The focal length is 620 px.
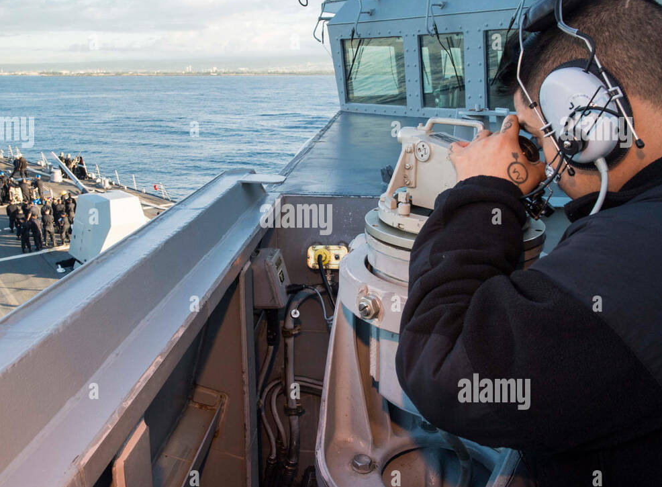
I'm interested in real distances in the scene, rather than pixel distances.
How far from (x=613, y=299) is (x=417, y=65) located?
30.9 ft

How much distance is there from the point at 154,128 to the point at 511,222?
76.7 m

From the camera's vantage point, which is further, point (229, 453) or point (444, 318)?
point (229, 453)

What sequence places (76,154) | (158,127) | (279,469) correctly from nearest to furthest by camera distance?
(279,469), (76,154), (158,127)

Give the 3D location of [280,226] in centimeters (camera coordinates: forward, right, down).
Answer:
(406, -33, -11)

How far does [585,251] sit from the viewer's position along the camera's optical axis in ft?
3.26

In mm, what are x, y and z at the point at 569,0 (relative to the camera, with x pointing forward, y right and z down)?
(1305, 484, -496)

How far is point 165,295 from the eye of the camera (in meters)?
2.41

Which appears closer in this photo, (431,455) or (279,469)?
(431,455)

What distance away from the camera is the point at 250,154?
49.0 metres

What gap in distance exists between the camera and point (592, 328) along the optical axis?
0.94m

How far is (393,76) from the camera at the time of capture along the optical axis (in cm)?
1025

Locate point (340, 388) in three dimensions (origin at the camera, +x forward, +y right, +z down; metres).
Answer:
(2.56, 0.04, 0.60)

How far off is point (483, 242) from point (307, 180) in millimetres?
3516

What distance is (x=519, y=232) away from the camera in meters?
1.29

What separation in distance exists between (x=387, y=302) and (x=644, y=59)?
109cm

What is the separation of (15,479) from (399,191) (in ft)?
4.57

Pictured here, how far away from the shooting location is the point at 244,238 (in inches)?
131

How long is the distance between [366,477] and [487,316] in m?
1.55

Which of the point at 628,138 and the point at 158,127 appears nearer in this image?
the point at 628,138

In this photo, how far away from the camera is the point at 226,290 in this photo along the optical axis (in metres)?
3.09

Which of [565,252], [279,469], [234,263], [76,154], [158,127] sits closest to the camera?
[565,252]

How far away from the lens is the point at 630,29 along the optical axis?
4.06 feet
